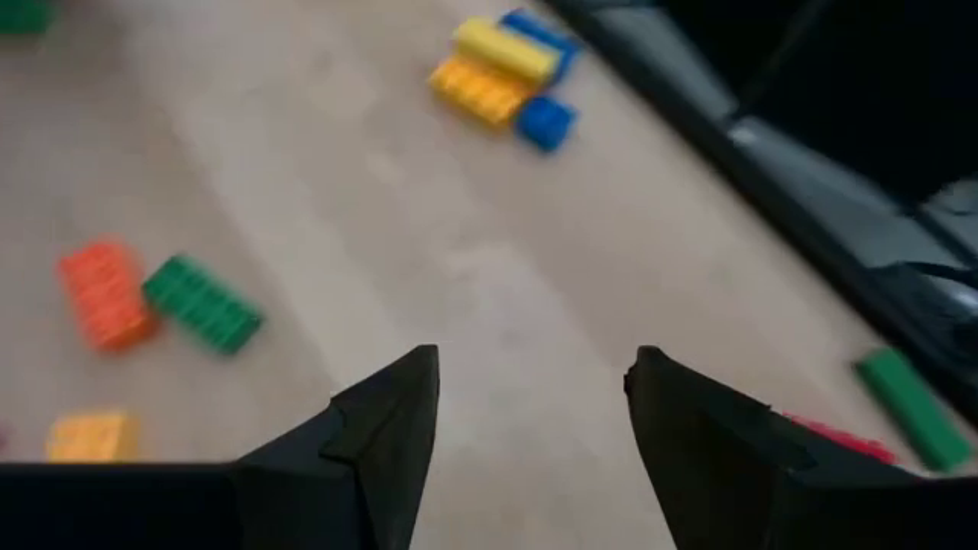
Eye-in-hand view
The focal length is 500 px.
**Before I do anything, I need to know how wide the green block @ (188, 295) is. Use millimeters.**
about 30 millimeters

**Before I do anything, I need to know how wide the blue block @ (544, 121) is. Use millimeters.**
about 36 millimeters

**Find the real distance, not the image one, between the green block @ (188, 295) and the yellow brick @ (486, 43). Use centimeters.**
about 25.5 centimeters

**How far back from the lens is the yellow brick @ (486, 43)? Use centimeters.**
about 35.0 centimeters

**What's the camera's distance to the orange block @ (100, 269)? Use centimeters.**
about 28.8 centimeters

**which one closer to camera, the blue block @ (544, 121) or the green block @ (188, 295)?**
the green block

